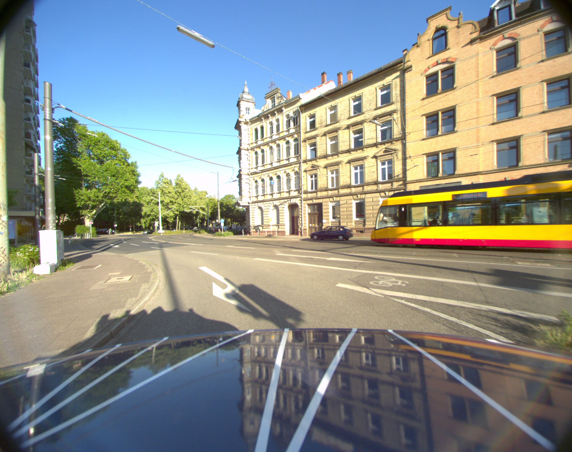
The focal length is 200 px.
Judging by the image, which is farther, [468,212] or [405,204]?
[405,204]

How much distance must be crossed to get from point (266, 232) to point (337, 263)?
18.8 metres

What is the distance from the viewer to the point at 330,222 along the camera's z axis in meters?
22.5

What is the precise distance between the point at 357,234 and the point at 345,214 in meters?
4.69

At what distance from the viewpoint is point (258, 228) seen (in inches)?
1155

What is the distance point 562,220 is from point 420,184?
32.2 ft

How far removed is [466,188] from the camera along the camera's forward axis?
979 cm

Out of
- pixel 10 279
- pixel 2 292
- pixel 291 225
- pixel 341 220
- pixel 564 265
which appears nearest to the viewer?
pixel 2 292

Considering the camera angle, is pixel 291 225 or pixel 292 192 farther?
pixel 291 225

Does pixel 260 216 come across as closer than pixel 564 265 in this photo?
No

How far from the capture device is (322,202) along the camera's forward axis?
23.0 metres

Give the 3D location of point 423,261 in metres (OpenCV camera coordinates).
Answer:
(5.40, 1.31, 7.93)

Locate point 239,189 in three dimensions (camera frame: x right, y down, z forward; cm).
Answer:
(-742, -614, 3146)

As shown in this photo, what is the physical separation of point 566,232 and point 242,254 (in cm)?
1413

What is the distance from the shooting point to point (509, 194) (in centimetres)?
887

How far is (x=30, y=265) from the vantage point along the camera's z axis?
7.34 metres

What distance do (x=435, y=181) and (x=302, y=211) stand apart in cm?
1330

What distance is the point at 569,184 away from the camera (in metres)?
7.93

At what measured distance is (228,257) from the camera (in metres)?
10.7

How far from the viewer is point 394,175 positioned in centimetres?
1861

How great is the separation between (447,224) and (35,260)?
17974 mm

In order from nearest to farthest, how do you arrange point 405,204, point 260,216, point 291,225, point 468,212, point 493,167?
point 468,212 < point 405,204 < point 493,167 < point 291,225 < point 260,216

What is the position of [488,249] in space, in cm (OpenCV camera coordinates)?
(966, 101, 966)
